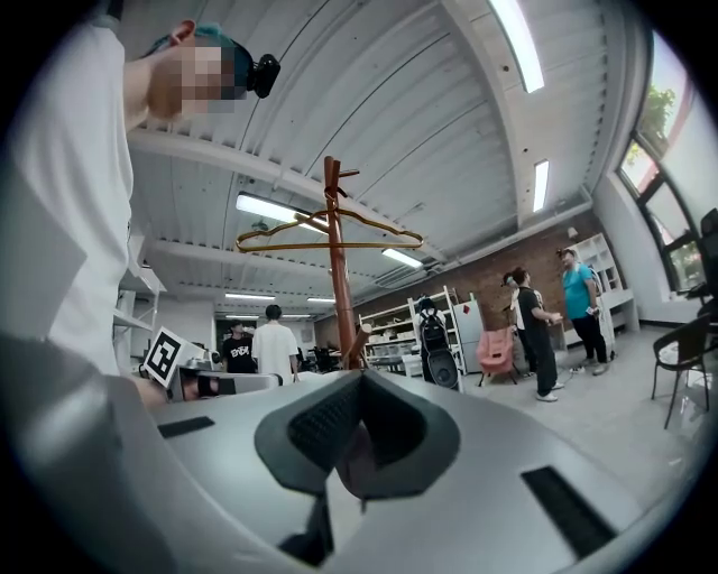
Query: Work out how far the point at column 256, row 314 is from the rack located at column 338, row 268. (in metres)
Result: I'd say 6.045 metres.
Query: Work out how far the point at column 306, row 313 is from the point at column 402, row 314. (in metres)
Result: I'd say 3.022 metres.
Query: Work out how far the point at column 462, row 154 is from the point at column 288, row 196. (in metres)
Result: I'd say 2.130 metres.
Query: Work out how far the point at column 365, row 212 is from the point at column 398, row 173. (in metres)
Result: I'd say 0.664 metres.
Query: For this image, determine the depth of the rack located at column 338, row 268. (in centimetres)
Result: The depth is 34.6 centimetres.
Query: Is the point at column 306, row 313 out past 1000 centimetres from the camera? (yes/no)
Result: no
